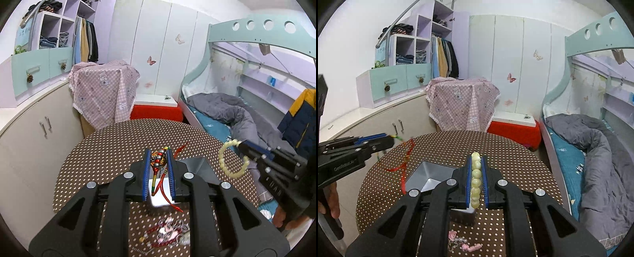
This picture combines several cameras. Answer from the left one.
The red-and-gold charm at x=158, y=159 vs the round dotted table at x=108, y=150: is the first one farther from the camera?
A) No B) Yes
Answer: A
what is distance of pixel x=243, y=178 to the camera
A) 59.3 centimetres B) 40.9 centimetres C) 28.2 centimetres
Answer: C
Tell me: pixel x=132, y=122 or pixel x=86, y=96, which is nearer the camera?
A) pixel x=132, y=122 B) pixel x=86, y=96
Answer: A
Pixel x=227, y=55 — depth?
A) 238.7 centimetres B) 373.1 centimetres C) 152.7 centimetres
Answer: C
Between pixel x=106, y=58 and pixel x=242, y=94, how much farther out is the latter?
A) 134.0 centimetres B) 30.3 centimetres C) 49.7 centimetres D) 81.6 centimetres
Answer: C
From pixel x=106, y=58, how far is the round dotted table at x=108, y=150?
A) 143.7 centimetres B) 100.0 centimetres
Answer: A
